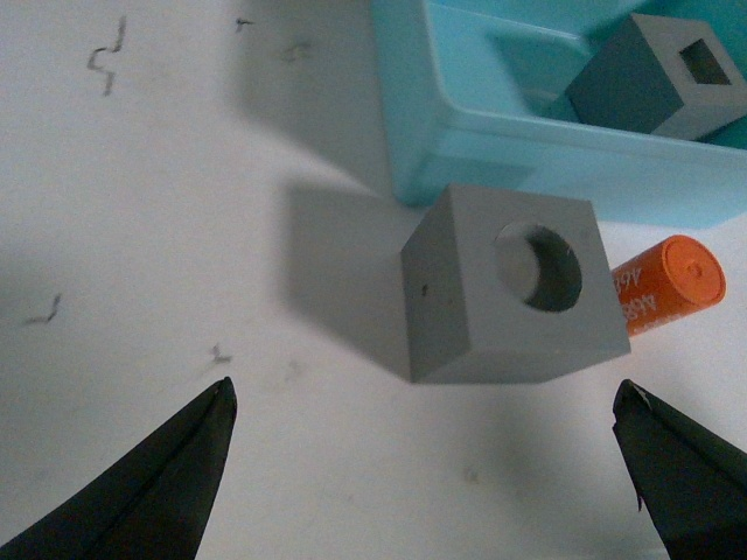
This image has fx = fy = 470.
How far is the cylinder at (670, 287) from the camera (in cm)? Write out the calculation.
Actual span ≈ 4.3 cm
Edge pixels: (654, 246), (681, 316)
Span in the image = sqrt((681 - 654)^2 + (316 - 246)^2) = 75 px
Distance from the camera = focal length * actual span / span in the image = 470 * 4.3 / 75 = 26.9 cm
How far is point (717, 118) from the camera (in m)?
0.36
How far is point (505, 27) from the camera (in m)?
0.45
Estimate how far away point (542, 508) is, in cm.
26.5
